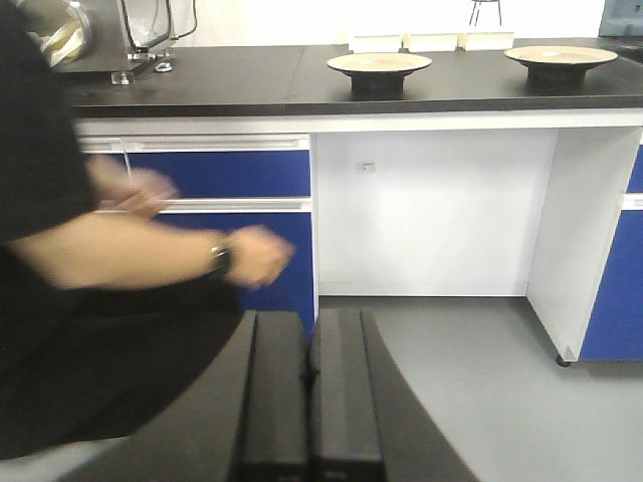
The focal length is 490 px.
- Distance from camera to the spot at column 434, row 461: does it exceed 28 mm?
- yes
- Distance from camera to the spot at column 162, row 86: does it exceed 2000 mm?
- no
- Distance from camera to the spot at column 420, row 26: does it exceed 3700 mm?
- no
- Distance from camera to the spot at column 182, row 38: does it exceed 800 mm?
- yes
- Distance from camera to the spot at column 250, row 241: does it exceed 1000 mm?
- no
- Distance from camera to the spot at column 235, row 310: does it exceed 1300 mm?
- no
